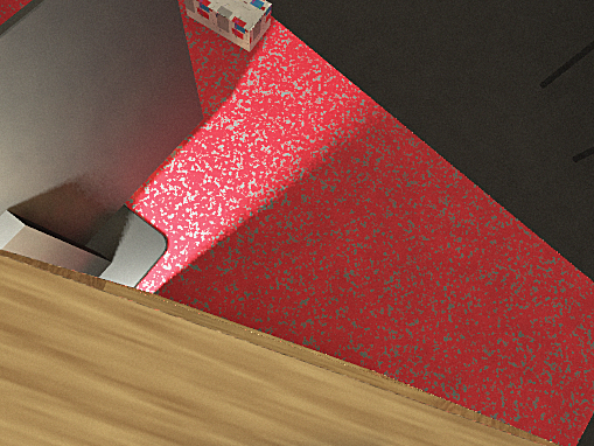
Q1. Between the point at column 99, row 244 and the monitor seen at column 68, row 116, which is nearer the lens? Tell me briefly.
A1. Closer: the monitor seen at column 68, row 116

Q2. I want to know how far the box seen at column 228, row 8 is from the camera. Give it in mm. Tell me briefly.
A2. Estimated at 738 mm.

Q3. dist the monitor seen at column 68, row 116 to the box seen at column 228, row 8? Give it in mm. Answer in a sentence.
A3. It's about 461 mm.

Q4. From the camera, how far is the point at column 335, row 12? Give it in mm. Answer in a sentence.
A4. It's 1871 mm away.

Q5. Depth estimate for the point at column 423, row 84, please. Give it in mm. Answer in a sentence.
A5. The depth is 1835 mm.

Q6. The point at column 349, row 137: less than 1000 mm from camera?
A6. Yes.

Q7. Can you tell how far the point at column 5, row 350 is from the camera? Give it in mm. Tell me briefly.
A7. Depth: 184 mm.

